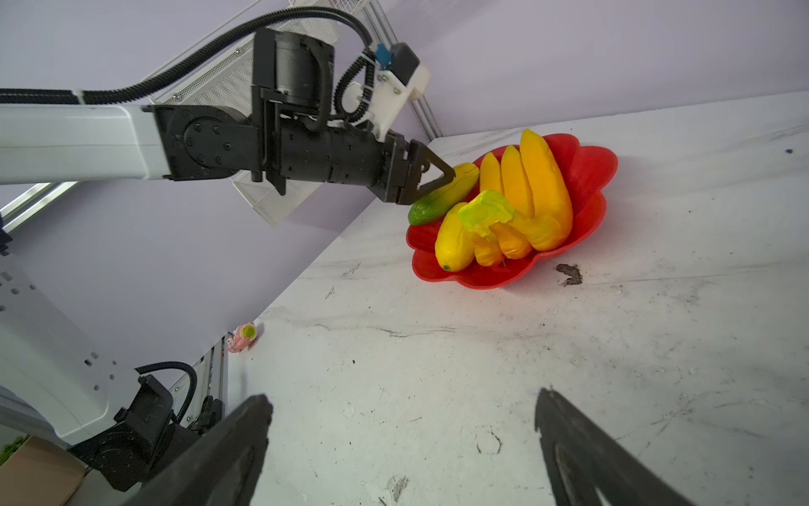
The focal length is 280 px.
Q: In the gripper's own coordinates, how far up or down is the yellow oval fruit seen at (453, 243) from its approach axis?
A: Down: 2.4 inches.
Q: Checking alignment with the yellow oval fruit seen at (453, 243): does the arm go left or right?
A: Right.
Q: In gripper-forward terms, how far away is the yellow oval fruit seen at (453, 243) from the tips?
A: 9.3 inches.
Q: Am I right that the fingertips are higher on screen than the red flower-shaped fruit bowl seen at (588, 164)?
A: No.
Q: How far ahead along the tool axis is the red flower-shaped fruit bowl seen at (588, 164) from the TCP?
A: 10.2 inches.
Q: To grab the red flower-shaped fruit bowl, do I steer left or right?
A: Right.
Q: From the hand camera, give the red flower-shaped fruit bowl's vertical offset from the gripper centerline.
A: Up: 0.8 inches.
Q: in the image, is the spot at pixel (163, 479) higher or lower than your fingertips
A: Lower.
